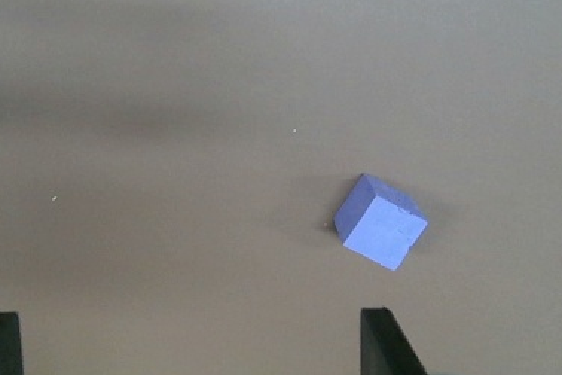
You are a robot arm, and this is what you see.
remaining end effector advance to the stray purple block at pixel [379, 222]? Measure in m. 0.363 meters
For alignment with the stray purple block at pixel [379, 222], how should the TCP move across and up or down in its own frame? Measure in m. 0.153 meters to the right, 0.091 meters down
